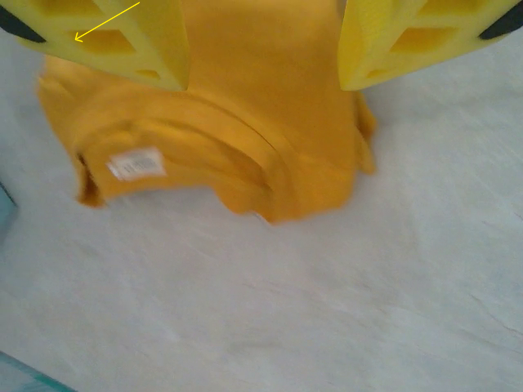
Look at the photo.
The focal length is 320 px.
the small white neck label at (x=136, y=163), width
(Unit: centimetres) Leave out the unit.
2.0
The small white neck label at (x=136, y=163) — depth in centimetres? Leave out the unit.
21.5
